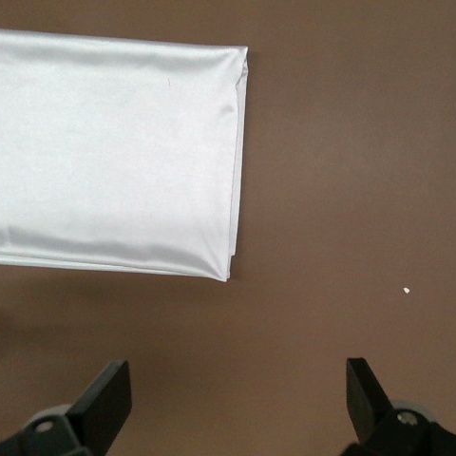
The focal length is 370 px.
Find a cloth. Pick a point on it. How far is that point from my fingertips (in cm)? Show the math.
Where the fingertips would meet: at (239, 363), depth ≈ 16.4 cm
Cloth: at (100, 144), depth ≈ 56.0 cm
Ahead = object depth - fingertip depth = 56.0 - 16.4 = 39.6 cm
Right of the fingertips ≈ -23.9 cm
Down from the fingertips ≈ -18.9 cm
Total distance = sqrt(ahead^2 + right^2 + down^2) = sqrt(39.6^2 + (-23.9)^2 + (-18.9)^2) = 50.0 cm
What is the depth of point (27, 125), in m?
0.556
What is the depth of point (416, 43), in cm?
54.7
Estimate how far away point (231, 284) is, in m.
0.591
